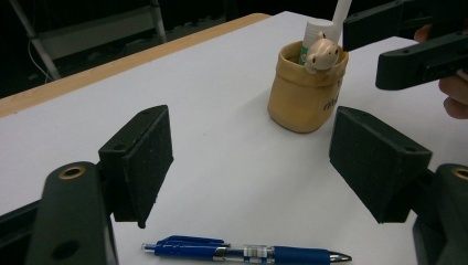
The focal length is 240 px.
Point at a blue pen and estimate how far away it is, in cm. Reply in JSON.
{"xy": [181, 246], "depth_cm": 17.2}
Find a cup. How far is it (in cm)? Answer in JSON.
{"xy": [305, 93], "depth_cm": 24.2}
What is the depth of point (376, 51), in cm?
43.1
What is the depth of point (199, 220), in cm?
19.7
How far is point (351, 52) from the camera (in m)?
0.429
